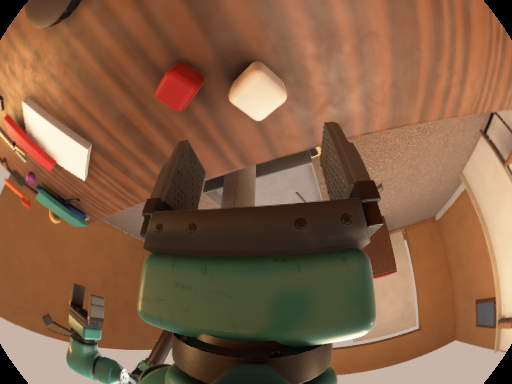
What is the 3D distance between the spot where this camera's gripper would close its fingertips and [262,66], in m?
0.09

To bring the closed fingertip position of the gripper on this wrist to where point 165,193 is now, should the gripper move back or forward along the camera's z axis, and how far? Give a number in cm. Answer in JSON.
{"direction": "back", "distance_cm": 3.4}

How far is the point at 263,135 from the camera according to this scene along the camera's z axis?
9.54 inches

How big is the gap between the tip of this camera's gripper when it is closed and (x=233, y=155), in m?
0.15

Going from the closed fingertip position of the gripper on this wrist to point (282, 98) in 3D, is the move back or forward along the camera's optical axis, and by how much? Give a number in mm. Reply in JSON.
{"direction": "forward", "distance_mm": 23}

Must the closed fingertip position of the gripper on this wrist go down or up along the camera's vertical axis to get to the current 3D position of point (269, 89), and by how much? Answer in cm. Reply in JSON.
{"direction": "up", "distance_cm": 6.0}

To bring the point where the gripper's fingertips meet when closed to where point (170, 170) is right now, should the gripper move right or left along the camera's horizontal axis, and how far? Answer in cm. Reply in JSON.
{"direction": "left", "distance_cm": 5.4}

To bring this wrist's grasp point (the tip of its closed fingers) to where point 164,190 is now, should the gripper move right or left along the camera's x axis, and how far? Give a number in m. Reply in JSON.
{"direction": "left", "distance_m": 0.054}

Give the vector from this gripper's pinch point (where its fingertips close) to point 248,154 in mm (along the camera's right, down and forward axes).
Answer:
(-12, -27, 146)

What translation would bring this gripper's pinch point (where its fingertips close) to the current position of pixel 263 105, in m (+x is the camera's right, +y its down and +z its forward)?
(0.006, -0.051, 0.029)

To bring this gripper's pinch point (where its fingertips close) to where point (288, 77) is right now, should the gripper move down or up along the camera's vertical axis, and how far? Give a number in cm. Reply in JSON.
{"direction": "up", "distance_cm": 9.6}

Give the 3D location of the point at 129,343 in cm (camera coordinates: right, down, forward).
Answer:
(-273.0, 327.0, 216.8)

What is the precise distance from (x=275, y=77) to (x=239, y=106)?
0.157 ft

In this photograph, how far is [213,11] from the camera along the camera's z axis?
0.11 metres

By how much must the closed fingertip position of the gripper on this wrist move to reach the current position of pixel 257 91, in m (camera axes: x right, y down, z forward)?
(0.001, -0.059, 0.017)

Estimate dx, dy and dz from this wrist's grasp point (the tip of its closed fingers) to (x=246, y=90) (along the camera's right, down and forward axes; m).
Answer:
(-0.009, -0.060, 0.016)

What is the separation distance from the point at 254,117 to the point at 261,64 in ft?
0.18

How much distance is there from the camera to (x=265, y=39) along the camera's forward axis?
0.13 m

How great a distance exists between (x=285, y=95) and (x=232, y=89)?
0.166 ft

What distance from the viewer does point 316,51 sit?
0.459 feet
